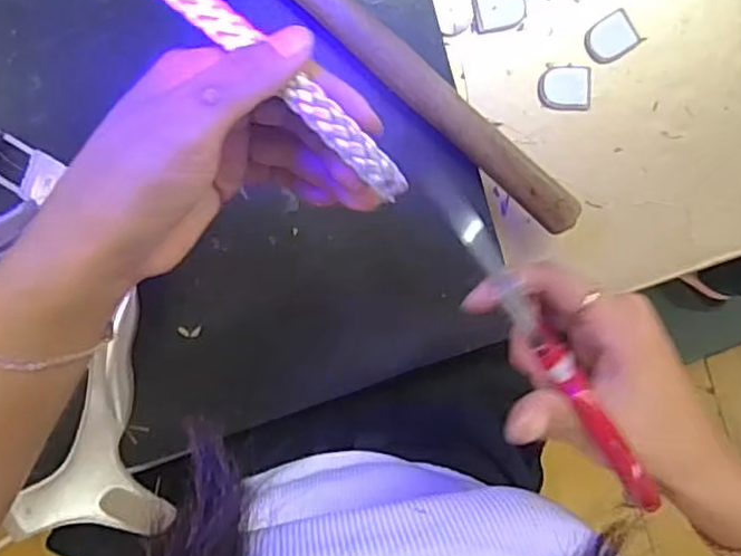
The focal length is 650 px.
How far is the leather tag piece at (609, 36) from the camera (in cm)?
41.5
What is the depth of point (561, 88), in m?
0.409
